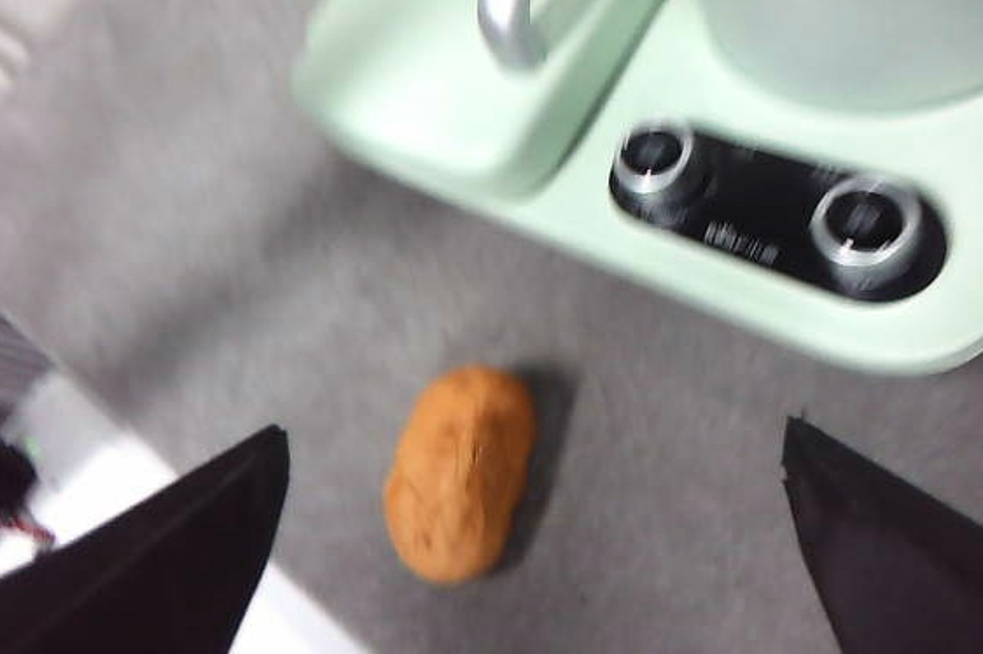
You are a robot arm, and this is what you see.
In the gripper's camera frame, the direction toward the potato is down.
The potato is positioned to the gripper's left.
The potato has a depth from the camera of 32.7 cm.
